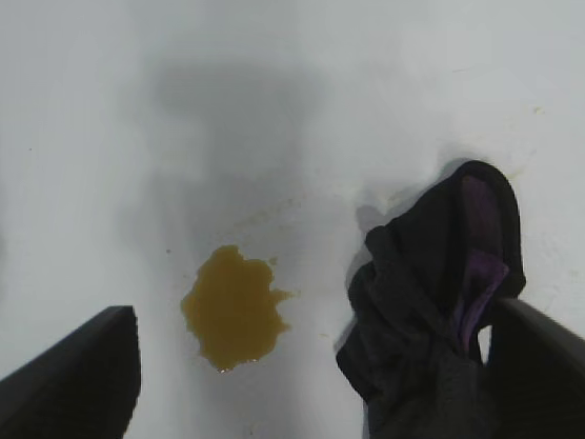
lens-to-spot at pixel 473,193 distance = 236 millimeters
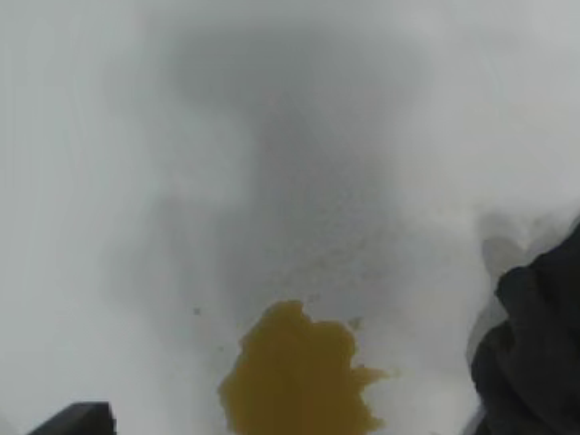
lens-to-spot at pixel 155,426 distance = 328 millimeters
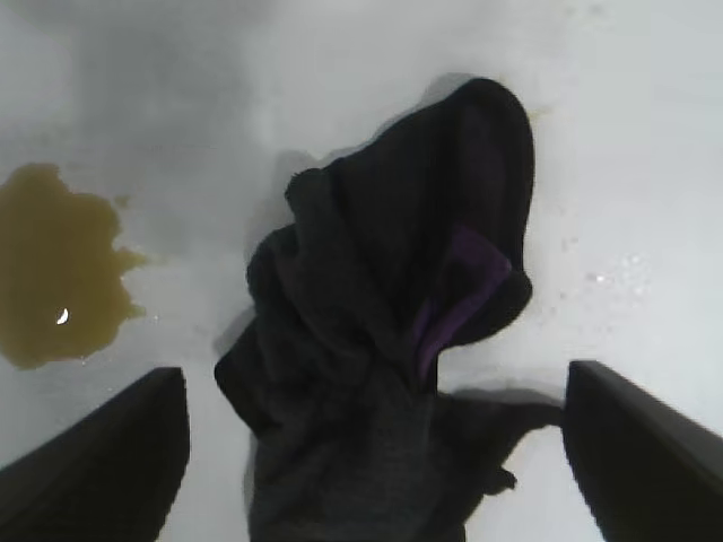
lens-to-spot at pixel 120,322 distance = 188 millimeters
